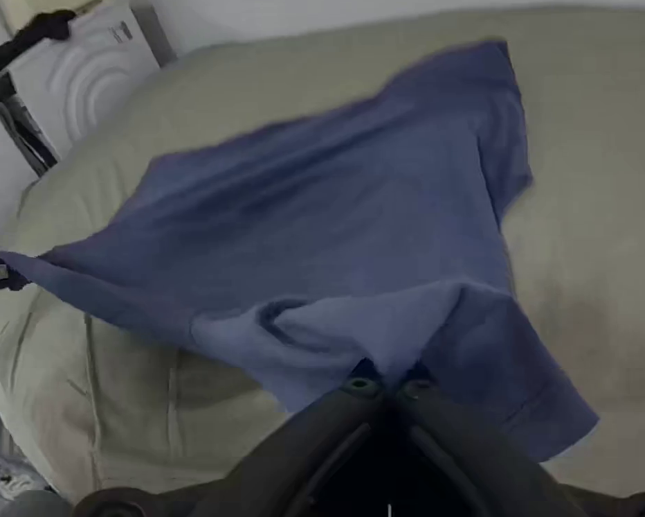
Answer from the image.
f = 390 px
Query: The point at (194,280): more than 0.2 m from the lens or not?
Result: yes
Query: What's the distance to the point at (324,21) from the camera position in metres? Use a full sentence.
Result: The camera sees the point at (324,21) at a depth of 1.053 m.
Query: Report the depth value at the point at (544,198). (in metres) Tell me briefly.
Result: The camera depth at the point at (544,198) is 0.336 m.
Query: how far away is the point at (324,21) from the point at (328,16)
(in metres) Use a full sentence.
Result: The straight-line distance between the point at (328,16) and the point at (324,21) is 0.023 m.
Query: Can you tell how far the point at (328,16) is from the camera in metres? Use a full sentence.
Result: Relative to the camera, the point at (328,16) sits at a depth of 1.033 m.
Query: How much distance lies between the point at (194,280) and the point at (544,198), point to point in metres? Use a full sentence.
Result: The point at (194,280) and the point at (544,198) are 0.365 m apart.
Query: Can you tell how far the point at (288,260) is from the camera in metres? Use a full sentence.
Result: The camera sees the point at (288,260) at a depth of 0.383 m.
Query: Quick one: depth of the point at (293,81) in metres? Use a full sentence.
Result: The camera's distance to the point at (293,81) comes out to 0.740 m.
